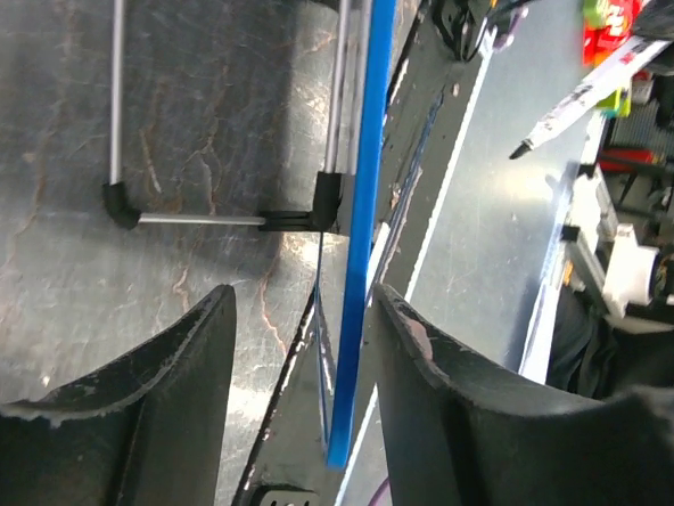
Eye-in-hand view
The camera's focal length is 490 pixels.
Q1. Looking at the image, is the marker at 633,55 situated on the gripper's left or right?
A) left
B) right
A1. B

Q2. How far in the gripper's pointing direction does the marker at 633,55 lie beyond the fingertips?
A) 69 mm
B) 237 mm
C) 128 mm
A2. A

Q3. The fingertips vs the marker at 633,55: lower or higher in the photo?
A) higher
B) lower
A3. B

